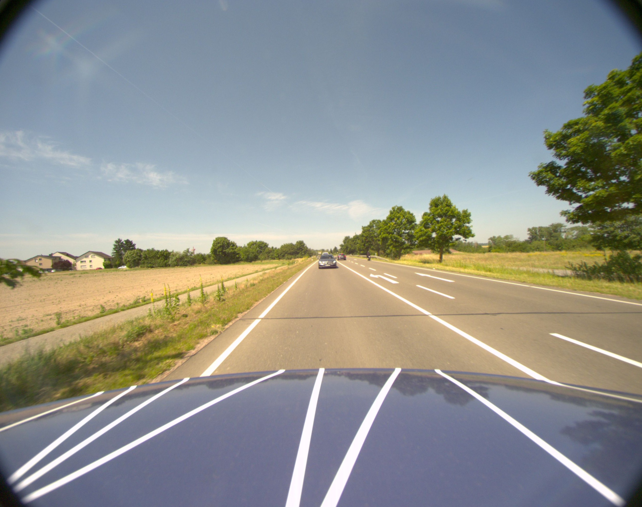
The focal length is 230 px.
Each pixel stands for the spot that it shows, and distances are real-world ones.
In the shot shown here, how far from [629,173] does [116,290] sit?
3589cm

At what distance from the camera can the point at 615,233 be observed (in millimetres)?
63025

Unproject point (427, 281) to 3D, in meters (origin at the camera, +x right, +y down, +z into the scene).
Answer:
(5.56, 1.32, 11.89)

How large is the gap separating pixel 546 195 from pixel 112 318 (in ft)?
74.3

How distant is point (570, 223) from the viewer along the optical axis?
9.74 metres

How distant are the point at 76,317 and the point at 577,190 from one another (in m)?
26.0

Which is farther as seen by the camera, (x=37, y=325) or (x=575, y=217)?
(x=37, y=325)

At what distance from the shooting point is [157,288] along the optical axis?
930 inches

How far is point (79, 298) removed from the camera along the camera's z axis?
18.9 meters

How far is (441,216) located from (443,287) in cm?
1888

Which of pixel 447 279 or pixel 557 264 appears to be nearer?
pixel 447 279

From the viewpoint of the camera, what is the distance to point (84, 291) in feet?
74.9

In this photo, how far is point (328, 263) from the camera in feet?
81.6

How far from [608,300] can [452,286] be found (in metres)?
4.30

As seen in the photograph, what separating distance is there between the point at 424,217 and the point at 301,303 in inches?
841

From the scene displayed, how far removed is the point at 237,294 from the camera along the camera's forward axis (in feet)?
34.9

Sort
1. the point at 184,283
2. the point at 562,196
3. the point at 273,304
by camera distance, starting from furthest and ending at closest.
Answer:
1. the point at 184,283
2. the point at 562,196
3. the point at 273,304

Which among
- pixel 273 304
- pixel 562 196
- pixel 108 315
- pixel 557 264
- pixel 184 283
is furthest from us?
pixel 184 283

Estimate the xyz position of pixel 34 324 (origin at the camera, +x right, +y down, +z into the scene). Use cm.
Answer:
(-1418, 338, 1110)

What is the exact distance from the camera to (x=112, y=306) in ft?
49.1

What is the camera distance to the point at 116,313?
39.8 feet

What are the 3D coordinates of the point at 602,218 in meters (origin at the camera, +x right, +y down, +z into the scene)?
(11.41, -1.51, 9.19)

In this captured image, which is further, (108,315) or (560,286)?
(108,315)
